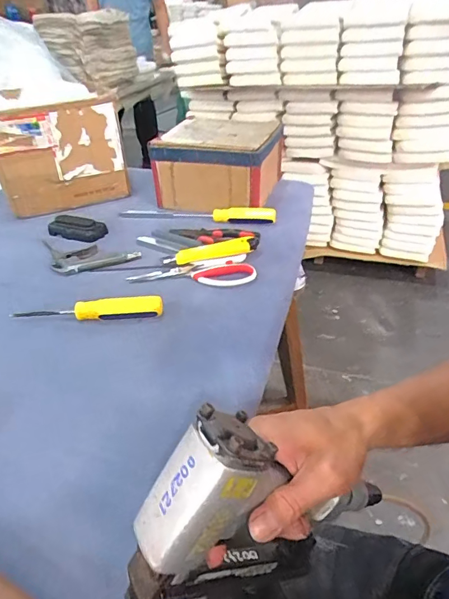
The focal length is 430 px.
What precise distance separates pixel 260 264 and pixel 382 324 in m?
1.217

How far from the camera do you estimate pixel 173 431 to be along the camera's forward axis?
42.4 centimetres

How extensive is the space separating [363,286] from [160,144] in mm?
1397

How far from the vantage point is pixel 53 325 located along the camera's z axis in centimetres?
57.3

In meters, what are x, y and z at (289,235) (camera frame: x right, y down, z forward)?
(0.116, -0.113, 0.763)

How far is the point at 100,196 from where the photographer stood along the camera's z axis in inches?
35.56

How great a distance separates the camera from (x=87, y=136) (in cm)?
82.1

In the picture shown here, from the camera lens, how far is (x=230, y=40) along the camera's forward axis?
1.476 meters

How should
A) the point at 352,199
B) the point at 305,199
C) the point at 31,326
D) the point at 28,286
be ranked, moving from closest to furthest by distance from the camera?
the point at 31,326, the point at 28,286, the point at 305,199, the point at 352,199

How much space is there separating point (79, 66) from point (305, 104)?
3.384 feet

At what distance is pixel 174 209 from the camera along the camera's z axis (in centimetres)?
85.2

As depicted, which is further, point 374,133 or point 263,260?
point 374,133

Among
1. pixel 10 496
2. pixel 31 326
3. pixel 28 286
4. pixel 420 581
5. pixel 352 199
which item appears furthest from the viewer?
pixel 352 199

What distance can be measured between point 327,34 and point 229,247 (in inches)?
46.17

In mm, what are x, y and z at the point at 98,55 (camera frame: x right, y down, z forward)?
(-560, -1084, 1910)

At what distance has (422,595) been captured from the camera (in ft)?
1.523

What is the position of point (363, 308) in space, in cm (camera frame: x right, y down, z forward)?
(59.1, 3.9, 183.4)

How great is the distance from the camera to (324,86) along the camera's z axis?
1.546 meters

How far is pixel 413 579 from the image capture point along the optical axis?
0.483 m

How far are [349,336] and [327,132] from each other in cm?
79.9

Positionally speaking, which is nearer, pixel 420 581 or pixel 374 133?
pixel 420 581

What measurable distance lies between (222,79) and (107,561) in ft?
5.440

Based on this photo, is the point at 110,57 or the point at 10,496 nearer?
the point at 10,496
